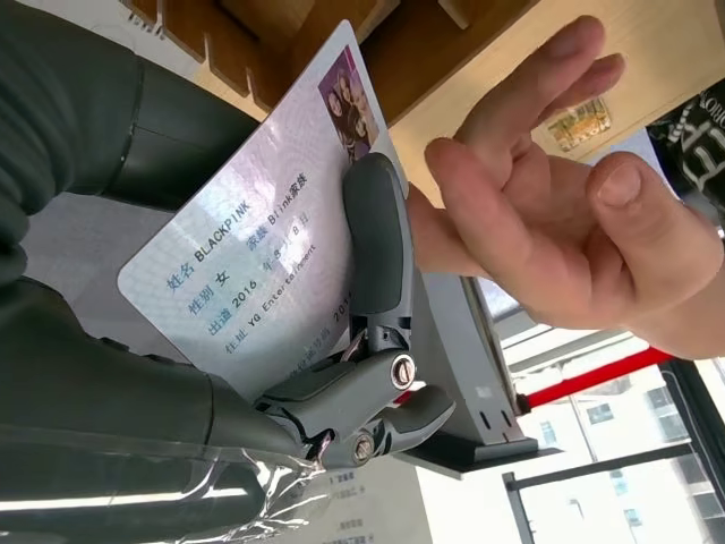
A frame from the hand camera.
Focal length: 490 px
distance from camera to the spot at pixel (451,380)? I need it in inches.
44.6 inches.
distance from camera to the spot at pixel (308,44)? I need it in inches.
10.1 inches.
distance from camera to the spot at pixel (429,459)? I need it in inches.
42.5 inches.
distance from camera to the spot at pixel (544,135)? I need it in inches.
19.2 inches.
need distance the spot at pixel (451,380) to the spot at pixel (544,135)
I need it in inches.
29.7 inches.
how far is it the spot at pixel (308,44) to the spot at pixel (429,459)
I need it in inches.
39.3 inches.
